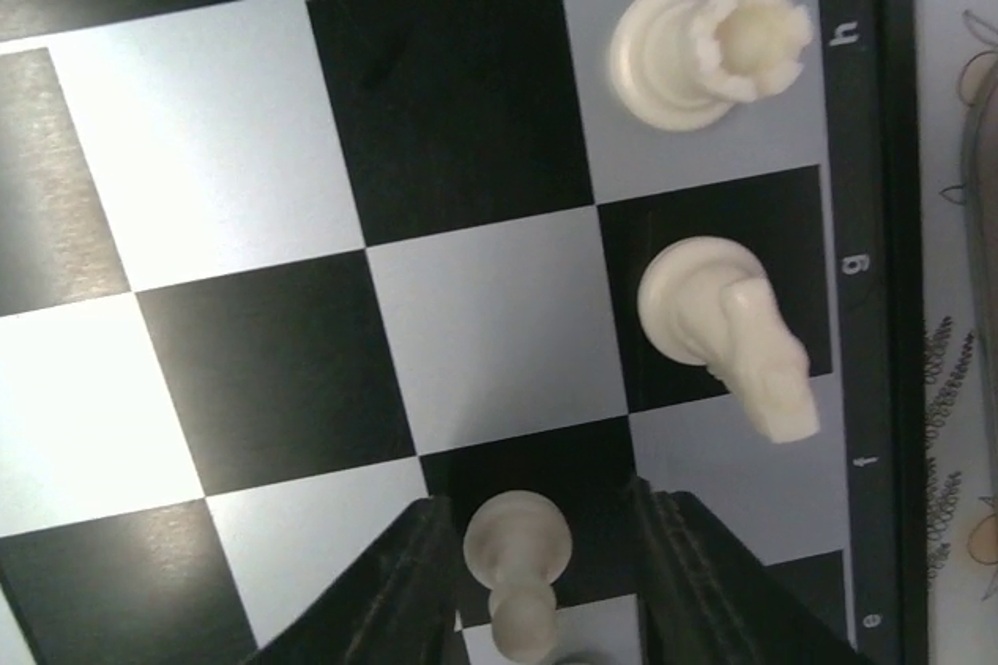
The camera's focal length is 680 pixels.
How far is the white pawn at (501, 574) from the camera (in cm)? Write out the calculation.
Actual size ≈ 1.3 cm
Endpoints: (468, 569), (554, 582)
Size in the image = √((554 - 468)² + (582 - 569)²) = 87 px
Distance = focal length × actual size / size in the image = 680 × 1.3 / 87 = 10.2 cm
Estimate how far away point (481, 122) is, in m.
0.088
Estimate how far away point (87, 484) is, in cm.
9.7
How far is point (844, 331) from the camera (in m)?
0.100
